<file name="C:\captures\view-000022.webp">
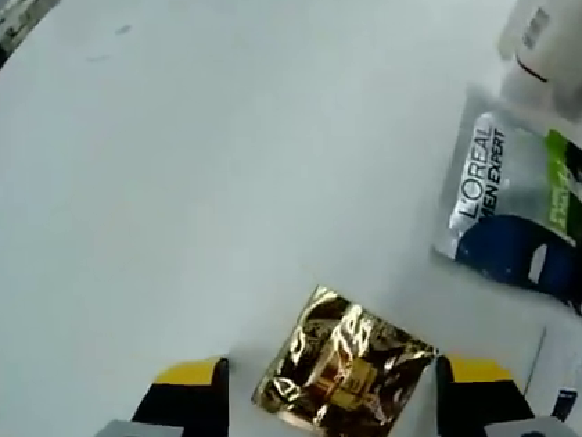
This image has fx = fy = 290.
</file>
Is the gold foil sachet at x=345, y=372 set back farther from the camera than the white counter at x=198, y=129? no
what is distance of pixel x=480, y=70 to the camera approximately 16 cm
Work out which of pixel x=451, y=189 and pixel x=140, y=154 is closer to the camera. pixel x=451, y=189
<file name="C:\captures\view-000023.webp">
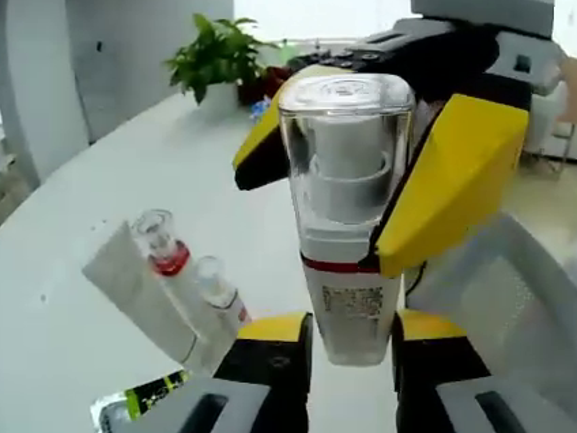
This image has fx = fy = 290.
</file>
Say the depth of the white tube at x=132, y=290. approximately 21 cm
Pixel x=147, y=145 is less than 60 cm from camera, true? no
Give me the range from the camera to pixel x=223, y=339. approximately 32 cm
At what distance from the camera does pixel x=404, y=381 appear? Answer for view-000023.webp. approximately 6 cm
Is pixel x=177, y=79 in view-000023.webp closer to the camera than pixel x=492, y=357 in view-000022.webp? no
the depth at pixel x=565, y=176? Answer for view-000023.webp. approximately 165 cm
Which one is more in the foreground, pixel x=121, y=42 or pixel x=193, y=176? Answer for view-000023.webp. pixel x=193, y=176
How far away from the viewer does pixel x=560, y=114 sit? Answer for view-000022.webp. approximately 14 cm
